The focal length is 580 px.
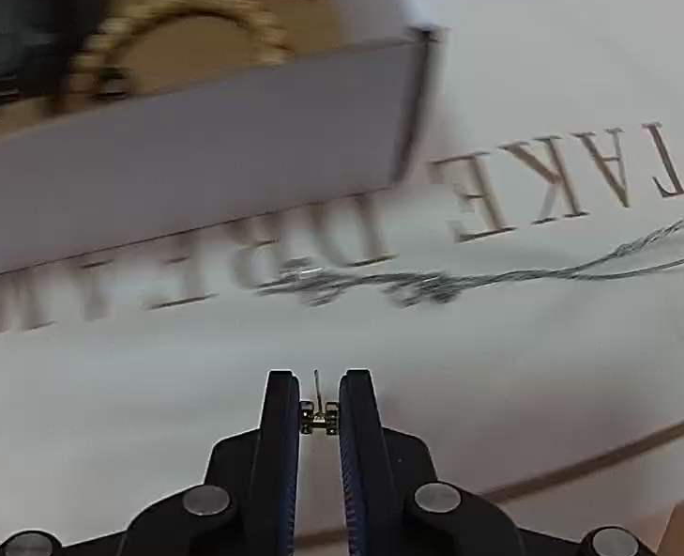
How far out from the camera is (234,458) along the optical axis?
0.090 metres

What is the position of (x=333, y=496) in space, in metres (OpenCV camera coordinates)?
(-0.002, 0.060, 0.150)

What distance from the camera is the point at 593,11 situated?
0.640ft

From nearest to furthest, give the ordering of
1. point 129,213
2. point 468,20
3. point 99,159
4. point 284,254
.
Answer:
point 99,159 → point 129,213 → point 284,254 → point 468,20

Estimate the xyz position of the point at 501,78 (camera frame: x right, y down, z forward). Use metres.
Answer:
(0.056, -0.068, 0.185)

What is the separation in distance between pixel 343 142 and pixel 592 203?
88mm

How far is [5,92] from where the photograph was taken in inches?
5.55

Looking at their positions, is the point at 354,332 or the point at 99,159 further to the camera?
the point at 354,332

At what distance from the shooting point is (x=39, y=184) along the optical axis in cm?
12.0

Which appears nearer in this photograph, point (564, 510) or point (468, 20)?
point (564, 510)

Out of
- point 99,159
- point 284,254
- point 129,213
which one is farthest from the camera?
point 284,254

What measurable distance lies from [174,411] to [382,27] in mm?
118

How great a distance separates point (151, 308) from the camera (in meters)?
0.163

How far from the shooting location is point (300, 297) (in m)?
0.164

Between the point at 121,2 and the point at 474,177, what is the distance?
0.481 ft

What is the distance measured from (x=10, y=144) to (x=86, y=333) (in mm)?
74

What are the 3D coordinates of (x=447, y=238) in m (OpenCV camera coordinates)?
(0.031, -0.012, 0.169)

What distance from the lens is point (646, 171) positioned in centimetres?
17.7

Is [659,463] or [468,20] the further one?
[468,20]

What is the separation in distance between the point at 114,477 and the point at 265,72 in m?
0.118

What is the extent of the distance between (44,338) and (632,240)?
0.616 ft

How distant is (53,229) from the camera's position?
14.5 centimetres

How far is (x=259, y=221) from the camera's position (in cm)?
17.0
